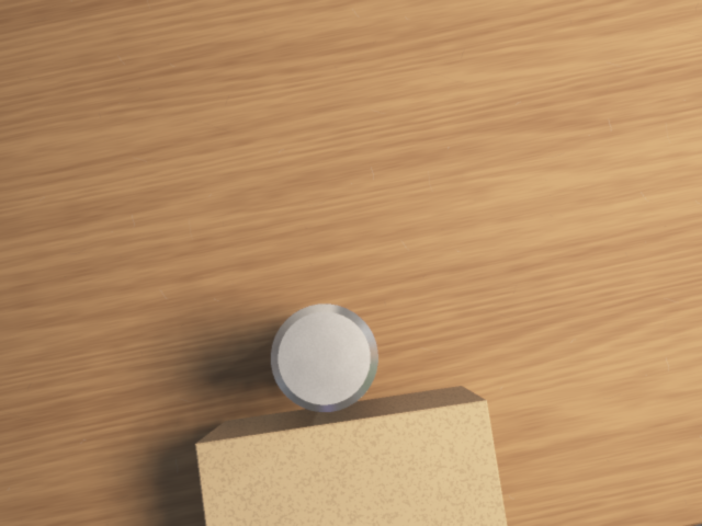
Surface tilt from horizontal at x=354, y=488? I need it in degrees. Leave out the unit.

0

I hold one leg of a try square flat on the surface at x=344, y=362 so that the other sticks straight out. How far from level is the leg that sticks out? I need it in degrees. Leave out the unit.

90

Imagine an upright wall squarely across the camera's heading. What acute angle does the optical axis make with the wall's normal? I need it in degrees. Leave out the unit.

85

